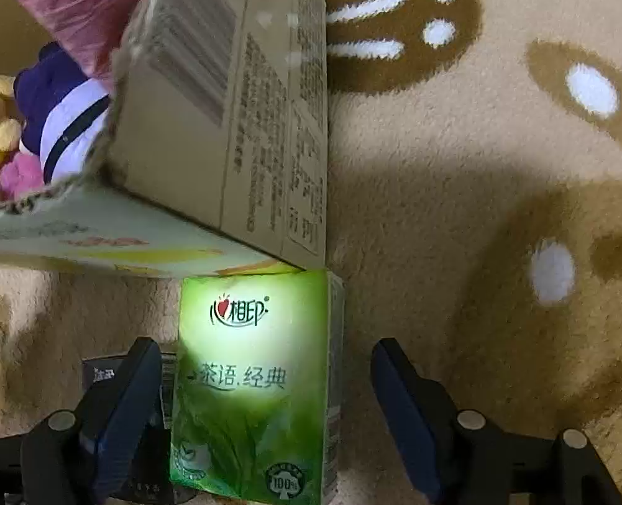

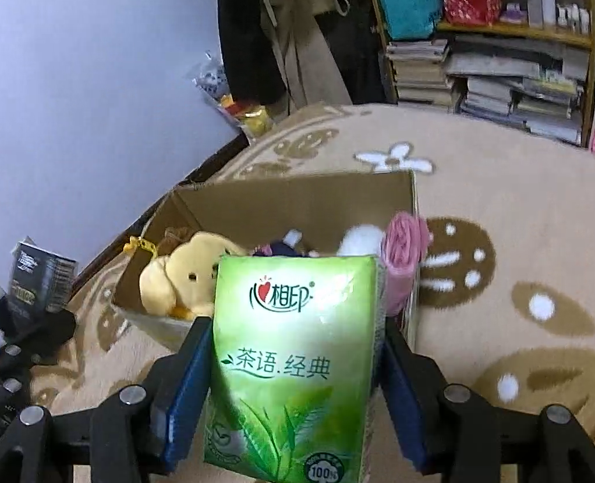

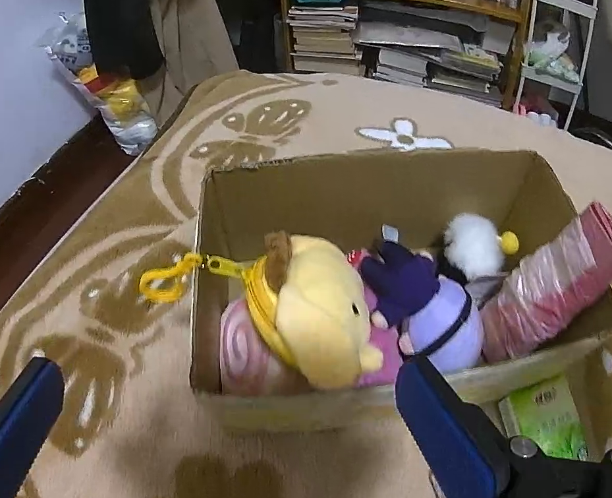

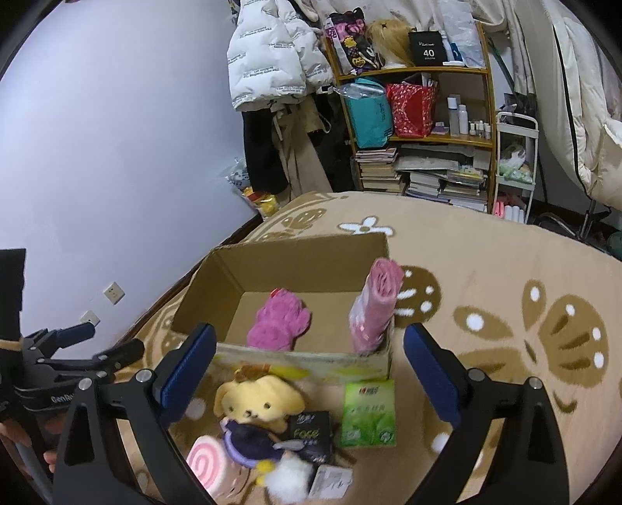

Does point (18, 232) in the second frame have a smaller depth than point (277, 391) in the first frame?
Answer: no
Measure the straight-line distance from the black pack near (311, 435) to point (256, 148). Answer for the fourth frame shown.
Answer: 111.6 cm
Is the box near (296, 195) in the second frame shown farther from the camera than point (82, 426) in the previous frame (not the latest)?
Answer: yes
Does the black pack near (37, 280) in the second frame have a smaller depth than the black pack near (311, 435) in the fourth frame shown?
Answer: yes
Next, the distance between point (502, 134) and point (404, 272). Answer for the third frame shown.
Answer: 34.3 cm
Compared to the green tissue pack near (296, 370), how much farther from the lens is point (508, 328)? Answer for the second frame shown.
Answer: 17.2 cm
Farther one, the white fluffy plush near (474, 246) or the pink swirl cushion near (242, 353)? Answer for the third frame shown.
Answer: the white fluffy plush
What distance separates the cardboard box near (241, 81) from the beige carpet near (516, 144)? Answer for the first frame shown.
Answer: 10.7 cm
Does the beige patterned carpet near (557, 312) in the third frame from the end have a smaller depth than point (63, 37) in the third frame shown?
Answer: yes
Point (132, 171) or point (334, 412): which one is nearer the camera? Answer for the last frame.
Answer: point (334, 412)
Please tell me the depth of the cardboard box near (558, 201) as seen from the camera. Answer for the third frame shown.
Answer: 24.5 cm
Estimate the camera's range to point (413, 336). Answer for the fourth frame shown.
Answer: 9.4 cm
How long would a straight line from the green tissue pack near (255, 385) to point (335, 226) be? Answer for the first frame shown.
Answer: 6.5 cm
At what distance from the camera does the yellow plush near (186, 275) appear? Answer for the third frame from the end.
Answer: 27.3 cm
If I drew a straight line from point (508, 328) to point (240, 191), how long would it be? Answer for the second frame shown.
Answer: 27.6 cm
